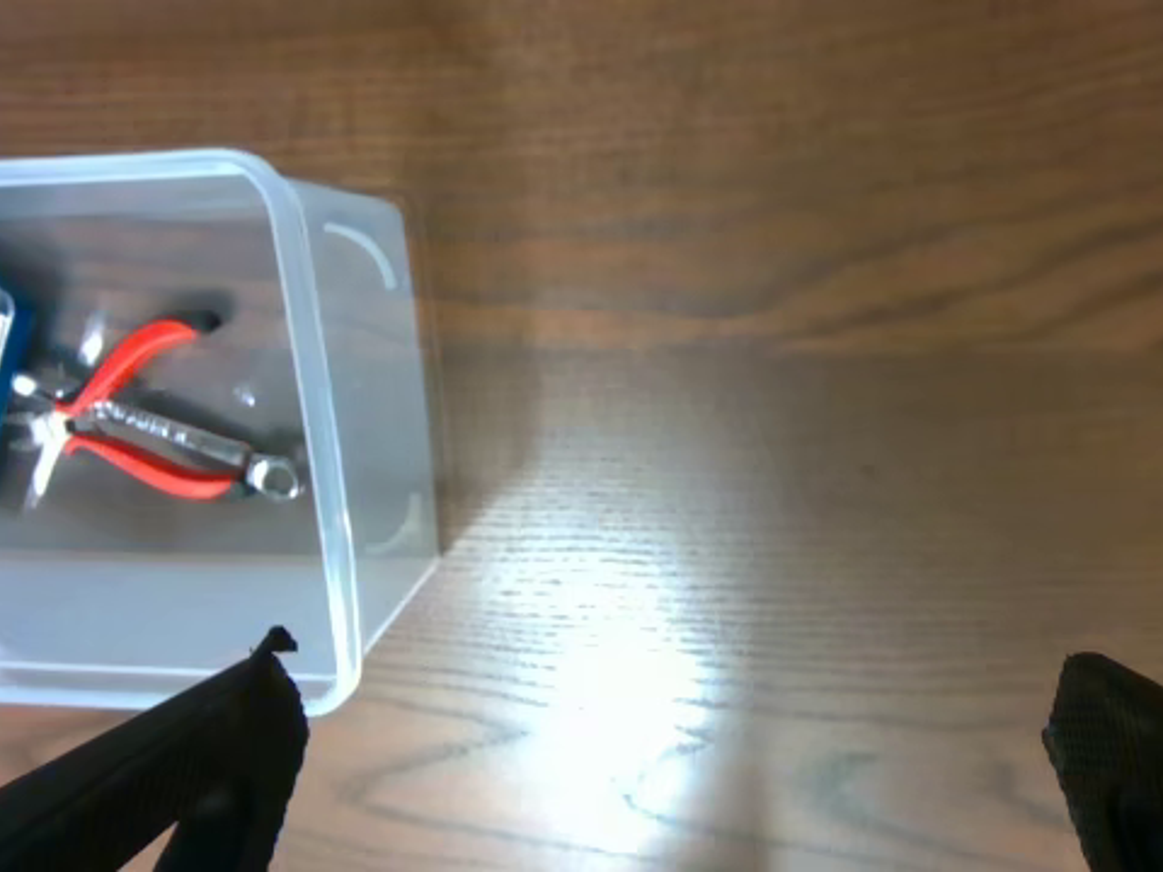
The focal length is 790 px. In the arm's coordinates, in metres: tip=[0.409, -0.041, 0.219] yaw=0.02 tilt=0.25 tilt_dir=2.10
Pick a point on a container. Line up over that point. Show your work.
Container: pixel (107, 592)
Spot straight below the gripper: (743, 402)
Offset right in the picture ≈ -0.292 m
Offset up in the picture ≈ -0.095 m
Picture right, in the arm's axes = (cos(yaw), sin(yaw)) = (cos(0.02), sin(0.02)) = (1.000, 0.020)
Picture up, in the arm's axes = (-sin(yaw), cos(yaw)) = (-0.020, 1.000)
Move = offset right * picture right + offset up * picture up = -0.292 * (1.000, 0.020) + (-0.095) * (-0.020, 1.000) = (-0.290, -0.101) m
Goal = tip + move = (0.409, -0.041) + (-0.290, -0.101) = (0.119, -0.142) m
Length of the move = sqrt((-0.290)^2 + (-0.101)^2) = 0.307 m
Lined up before moving (within 0.02 m)? 0.307 >= 0.02, so no
